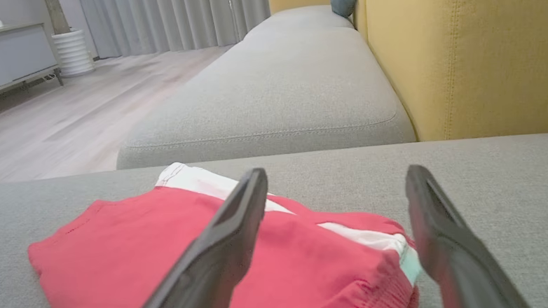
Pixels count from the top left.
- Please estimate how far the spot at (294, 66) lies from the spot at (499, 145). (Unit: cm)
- about 59.1 centimeters
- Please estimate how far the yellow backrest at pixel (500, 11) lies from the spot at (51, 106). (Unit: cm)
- about 270.9 centimeters
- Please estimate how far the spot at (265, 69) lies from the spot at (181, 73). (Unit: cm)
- about 206.7 centimeters
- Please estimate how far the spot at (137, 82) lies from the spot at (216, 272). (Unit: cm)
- about 286.5 centimeters
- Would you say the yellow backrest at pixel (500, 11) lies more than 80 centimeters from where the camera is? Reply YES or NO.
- NO
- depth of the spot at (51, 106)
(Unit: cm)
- about 248.7 centimeters
